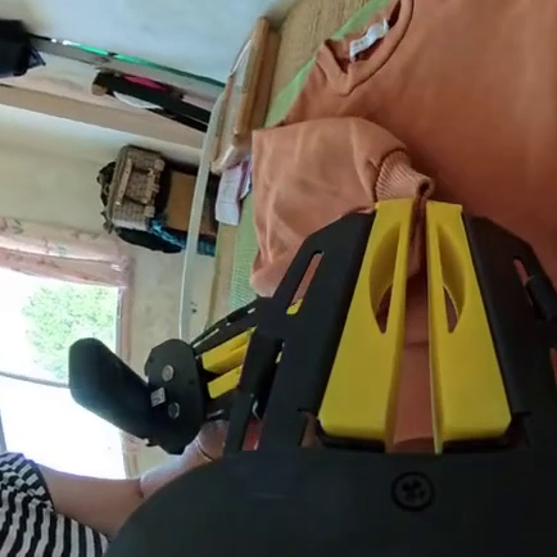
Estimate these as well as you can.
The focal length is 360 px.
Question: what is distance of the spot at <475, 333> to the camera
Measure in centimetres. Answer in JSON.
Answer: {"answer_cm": 6.9}

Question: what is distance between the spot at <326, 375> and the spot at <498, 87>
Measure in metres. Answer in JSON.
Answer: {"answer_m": 0.182}

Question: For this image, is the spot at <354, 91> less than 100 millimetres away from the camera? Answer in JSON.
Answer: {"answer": false}

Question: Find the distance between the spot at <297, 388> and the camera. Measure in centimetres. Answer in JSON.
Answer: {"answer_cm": 7.3}

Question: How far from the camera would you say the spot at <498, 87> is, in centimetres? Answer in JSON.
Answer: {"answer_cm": 15.2}

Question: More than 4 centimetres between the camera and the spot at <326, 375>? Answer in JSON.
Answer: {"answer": true}

